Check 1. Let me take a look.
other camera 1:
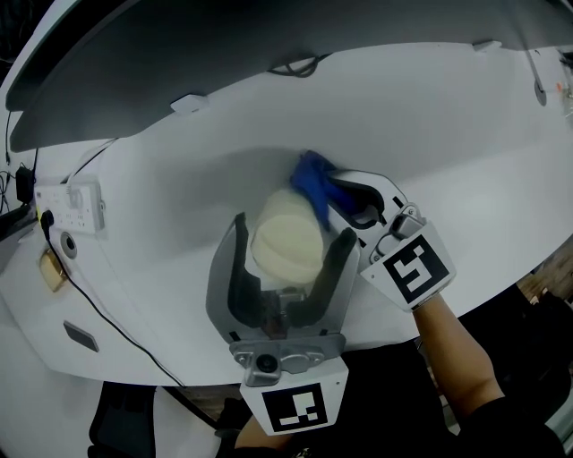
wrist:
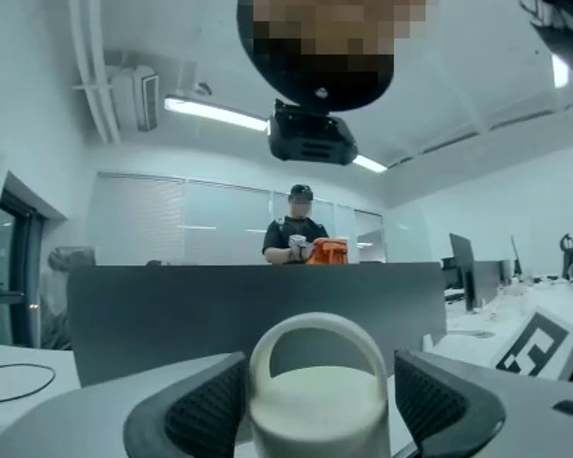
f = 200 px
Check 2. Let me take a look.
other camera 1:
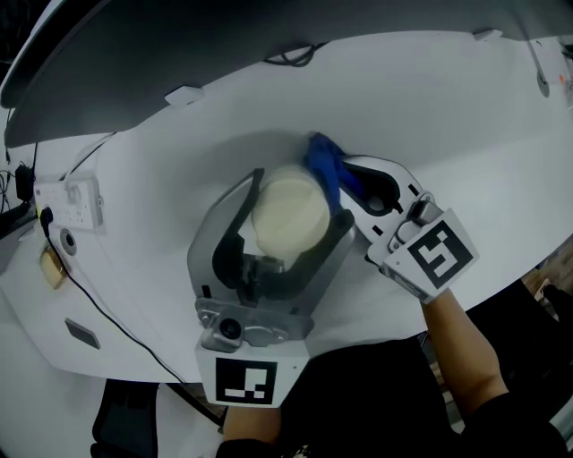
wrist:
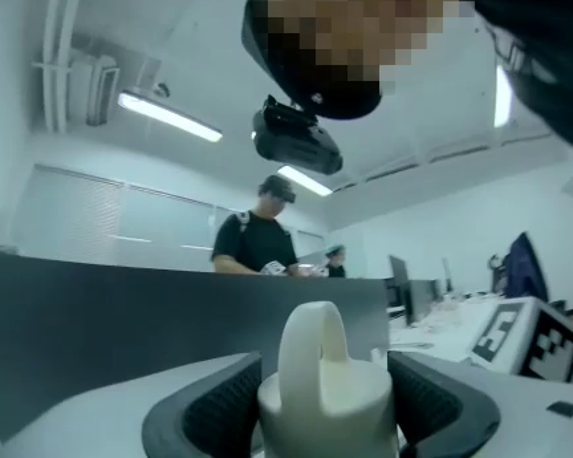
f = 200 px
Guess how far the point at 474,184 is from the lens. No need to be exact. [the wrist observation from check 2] 9 feet
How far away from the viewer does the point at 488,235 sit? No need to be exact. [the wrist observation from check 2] 8 feet
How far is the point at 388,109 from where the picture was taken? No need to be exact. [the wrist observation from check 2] 8 feet
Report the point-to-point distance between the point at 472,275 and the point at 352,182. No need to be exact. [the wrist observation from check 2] 10 feet
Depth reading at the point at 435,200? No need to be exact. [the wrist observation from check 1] 10 feet
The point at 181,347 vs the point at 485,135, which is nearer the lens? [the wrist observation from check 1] the point at 181,347
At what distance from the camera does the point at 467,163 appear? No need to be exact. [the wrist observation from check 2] 9 feet
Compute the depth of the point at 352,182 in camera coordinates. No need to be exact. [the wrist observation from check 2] 14 feet
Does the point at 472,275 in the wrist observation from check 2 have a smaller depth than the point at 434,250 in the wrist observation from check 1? yes
